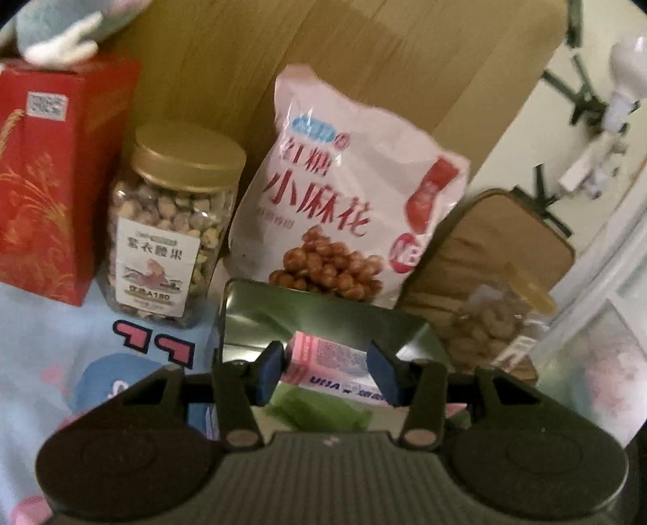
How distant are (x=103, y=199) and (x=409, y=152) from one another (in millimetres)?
285

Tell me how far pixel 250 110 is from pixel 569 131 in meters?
0.42

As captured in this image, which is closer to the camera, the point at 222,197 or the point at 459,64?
the point at 222,197

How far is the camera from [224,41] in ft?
0.61

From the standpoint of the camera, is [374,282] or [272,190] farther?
[374,282]

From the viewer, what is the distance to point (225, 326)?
0.571ft

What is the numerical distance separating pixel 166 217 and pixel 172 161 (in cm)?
3.8

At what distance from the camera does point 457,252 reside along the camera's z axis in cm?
38.8

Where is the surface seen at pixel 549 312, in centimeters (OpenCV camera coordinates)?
(25.7, 4.0, 28.5)

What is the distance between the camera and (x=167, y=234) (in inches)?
6.95

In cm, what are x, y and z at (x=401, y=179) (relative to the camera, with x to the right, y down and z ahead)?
(6.7, -9.4, 27.2)

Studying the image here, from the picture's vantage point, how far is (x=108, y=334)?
0.640 feet

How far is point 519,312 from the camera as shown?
28.6cm

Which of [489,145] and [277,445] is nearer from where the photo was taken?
[277,445]

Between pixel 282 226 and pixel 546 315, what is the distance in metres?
0.31

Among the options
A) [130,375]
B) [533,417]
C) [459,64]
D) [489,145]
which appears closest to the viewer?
[533,417]

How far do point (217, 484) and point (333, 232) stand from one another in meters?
0.23

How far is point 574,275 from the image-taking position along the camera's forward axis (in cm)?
49.2

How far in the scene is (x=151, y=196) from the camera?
0.16m

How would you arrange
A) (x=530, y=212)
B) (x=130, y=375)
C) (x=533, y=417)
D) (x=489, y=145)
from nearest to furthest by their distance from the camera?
(x=533, y=417) → (x=130, y=375) → (x=489, y=145) → (x=530, y=212)

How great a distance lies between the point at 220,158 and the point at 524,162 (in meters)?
0.37

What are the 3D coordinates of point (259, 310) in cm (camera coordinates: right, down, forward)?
(-4.8, 2.2, 19.7)

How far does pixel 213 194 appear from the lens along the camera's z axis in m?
0.19
